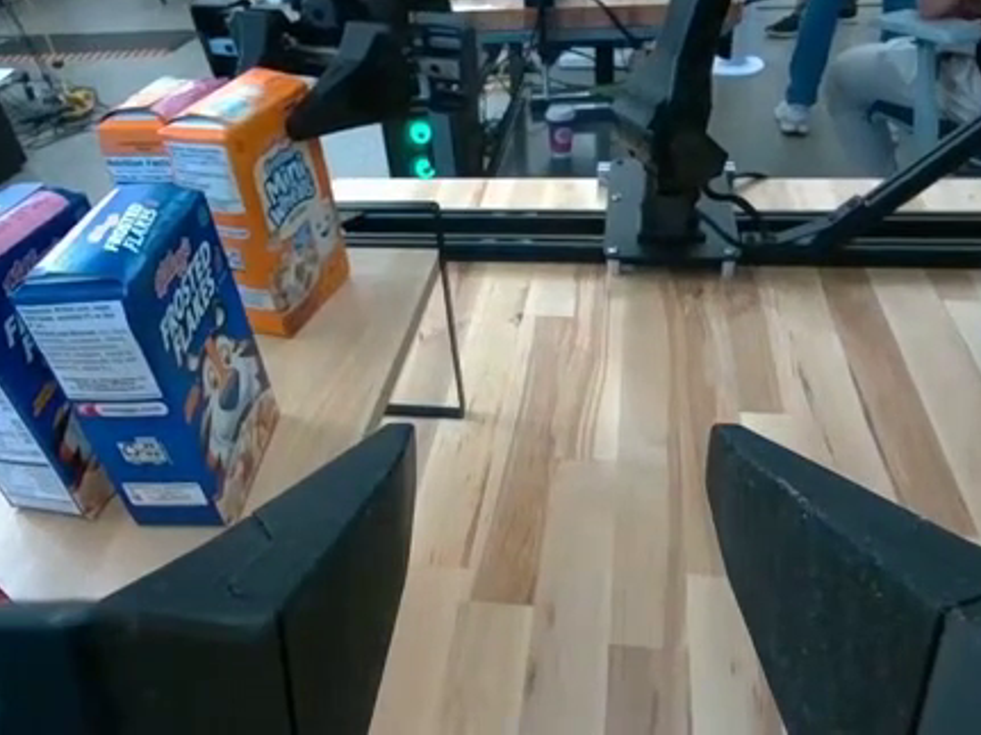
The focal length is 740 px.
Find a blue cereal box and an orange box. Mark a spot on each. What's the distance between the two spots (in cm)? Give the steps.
Blue cereal box: pixel (128, 303), depth ≈ 24.2 cm
Orange box: pixel (139, 164), depth ≈ 37.2 cm
Difference across the image ≈ 9.7 cm
Depth difference = 37.2 - 24.2 = 13.0 cm
Straight-line distance = √(difference across the image² + depth difference²) = √(9.7² + 13.0²) = 16.2 cm
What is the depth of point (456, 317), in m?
0.677
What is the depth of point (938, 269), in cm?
67.9
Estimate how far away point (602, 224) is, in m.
0.759
